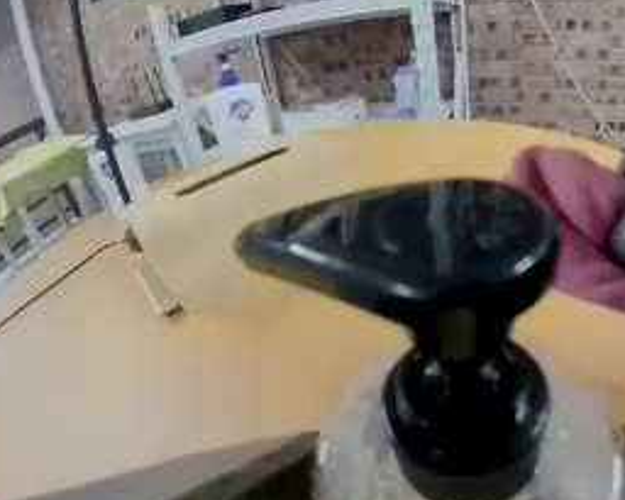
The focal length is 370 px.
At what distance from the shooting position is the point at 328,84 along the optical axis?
5.448ft

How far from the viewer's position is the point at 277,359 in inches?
10.25

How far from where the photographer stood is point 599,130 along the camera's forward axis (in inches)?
44.06

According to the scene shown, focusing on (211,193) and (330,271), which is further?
(211,193)

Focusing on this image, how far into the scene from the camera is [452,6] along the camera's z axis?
45.37 inches

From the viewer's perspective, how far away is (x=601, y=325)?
0.612 ft

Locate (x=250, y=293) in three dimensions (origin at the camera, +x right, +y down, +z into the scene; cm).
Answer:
(-5.5, 3.8, 33.7)

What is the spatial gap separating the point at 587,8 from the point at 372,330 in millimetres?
1467

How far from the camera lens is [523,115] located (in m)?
1.269

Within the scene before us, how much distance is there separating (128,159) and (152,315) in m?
0.298

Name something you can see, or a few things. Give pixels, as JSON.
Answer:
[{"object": "bottle", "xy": [472, 491]}]

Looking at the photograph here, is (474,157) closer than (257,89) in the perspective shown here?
Yes

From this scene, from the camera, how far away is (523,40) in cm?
112.3

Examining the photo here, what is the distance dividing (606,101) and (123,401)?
1.624 meters

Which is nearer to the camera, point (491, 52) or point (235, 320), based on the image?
point (235, 320)

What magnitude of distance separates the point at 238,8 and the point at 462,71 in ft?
2.716

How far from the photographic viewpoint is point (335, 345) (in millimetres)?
255

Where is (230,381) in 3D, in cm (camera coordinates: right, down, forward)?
(-5.9, 8.9, 25.6)
